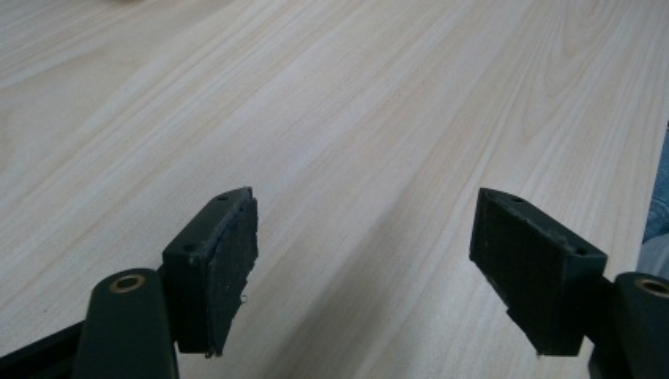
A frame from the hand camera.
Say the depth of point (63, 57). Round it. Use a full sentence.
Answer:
In this image, the depth of point (63, 57) is roughly 15 cm.
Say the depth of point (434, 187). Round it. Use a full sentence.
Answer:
In this image, the depth of point (434, 187) is roughly 16 cm.
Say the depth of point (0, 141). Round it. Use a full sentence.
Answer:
In this image, the depth of point (0, 141) is roughly 13 cm.
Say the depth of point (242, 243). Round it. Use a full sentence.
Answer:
In this image, the depth of point (242, 243) is roughly 8 cm.
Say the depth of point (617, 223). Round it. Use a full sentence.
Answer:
In this image, the depth of point (617, 223) is roughly 16 cm.
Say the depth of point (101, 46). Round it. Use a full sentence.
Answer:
In this image, the depth of point (101, 46) is roughly 16 cm.
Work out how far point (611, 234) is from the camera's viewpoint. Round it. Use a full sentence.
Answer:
Judging by eye, point (611, 234) is 16 cm from the camera.
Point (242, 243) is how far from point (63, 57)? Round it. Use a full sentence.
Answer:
A string stretched from point (63, 57) to point (242, 243) would measure 14 cm.
